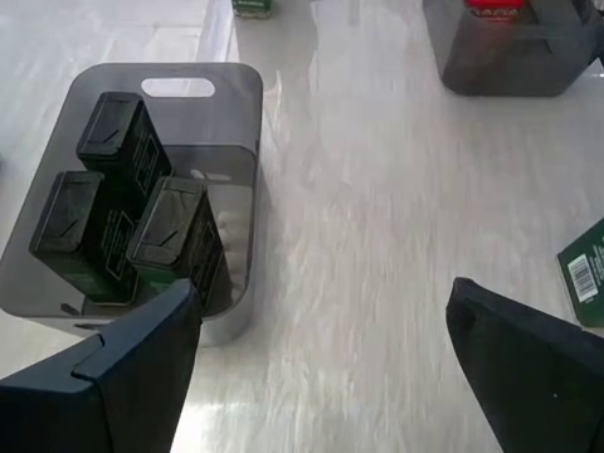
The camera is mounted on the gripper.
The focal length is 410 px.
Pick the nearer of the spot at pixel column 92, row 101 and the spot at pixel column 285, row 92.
the spot at pixel column 92, row 101
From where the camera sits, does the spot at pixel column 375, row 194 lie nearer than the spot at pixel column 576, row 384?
no
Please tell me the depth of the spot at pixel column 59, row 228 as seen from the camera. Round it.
23 centimetres
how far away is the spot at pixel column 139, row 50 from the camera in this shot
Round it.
44 centimetres
